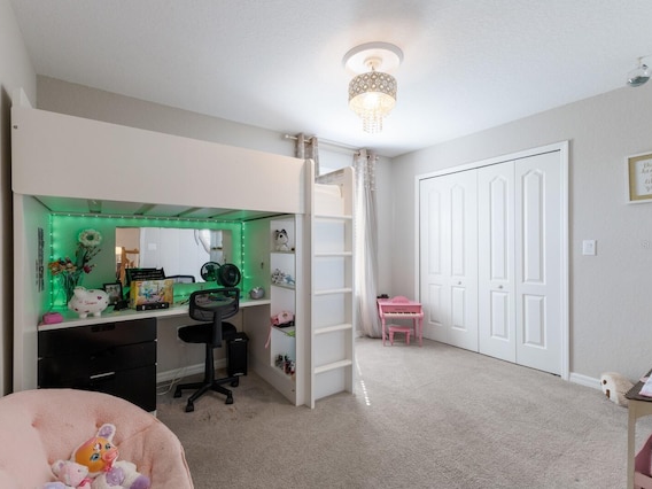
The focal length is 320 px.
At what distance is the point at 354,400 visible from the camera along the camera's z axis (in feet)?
8.49

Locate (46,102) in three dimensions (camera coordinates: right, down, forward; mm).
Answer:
(-2176, -1102, 2413)

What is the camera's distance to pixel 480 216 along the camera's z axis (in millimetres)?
3688

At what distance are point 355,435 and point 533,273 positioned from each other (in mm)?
2422

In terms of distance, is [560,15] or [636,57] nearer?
[560,15]

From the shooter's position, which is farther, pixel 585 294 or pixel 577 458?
pixel 585 294

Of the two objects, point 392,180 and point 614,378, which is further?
point 392,180

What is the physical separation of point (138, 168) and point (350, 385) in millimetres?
2269

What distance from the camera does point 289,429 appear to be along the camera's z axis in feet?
7.02

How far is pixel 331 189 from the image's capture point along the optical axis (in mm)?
2725

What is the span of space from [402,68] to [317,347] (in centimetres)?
223

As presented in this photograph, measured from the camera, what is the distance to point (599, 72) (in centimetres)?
246

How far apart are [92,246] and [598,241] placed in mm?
4250

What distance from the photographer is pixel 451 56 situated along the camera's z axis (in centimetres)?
221

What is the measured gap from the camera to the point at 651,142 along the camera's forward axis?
256 cm

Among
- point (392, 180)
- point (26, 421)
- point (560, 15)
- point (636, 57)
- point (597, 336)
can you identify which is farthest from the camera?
point (392, 180)

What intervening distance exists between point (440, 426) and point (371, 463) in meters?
0.65

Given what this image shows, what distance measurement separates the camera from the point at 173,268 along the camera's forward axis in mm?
2945

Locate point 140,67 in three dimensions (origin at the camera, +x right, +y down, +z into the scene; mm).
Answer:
(-1362, -1300, 2294)

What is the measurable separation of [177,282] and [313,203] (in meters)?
1.57

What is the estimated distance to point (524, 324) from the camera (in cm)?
332

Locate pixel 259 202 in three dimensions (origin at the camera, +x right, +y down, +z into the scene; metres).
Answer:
(-0.48, -0.30, 2.28)

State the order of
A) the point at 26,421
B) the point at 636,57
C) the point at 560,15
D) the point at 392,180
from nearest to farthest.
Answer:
1. the point at 26,421
2. the point at 560,15
3. the point at 636,57
4. the point at 392,180
